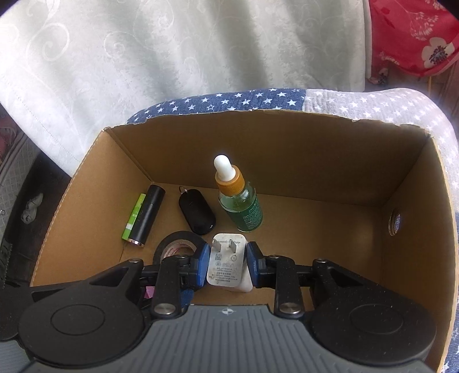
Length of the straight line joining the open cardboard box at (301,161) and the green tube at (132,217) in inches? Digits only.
8.1
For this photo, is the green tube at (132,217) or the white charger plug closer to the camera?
white charger plug
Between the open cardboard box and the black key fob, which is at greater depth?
black key fob
